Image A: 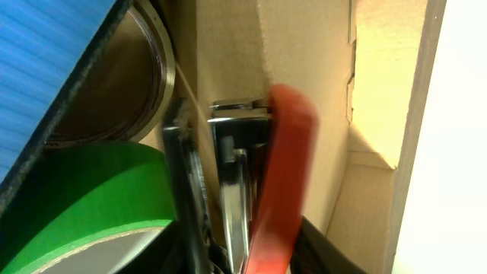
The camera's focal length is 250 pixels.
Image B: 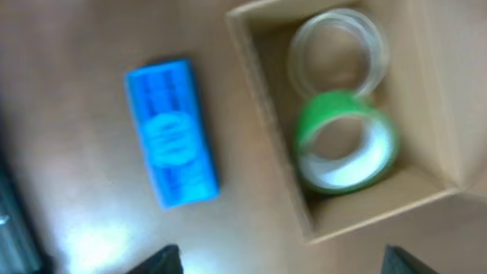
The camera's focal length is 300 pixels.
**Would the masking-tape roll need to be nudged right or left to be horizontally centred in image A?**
Right.

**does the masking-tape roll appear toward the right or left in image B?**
Right.

